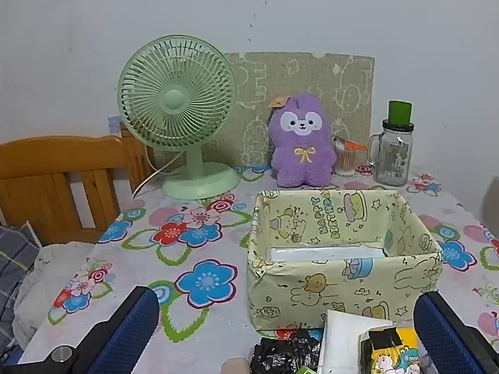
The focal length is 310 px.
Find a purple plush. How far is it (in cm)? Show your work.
Position in the image: (300, 140)
Edges: (271, 144), (332, 138)
Size in pixels = sqrt((332 - 271)^2 + (144 - 138)^2) = 61 px
Actual size ≈ 13.3 cm
Depth = focal length * actual size / size in pixels = 310 * 13.3 / 61 = 67.6 cm
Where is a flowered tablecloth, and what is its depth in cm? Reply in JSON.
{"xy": [193, 332], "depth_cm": 31.2}
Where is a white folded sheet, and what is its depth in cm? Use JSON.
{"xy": [345, 344], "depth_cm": 25.2}
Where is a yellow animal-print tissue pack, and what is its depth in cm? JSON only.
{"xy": [392, 369], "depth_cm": 21.6}
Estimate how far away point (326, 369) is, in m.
0.237
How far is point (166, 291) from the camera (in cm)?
36.5
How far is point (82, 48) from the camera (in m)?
0.599
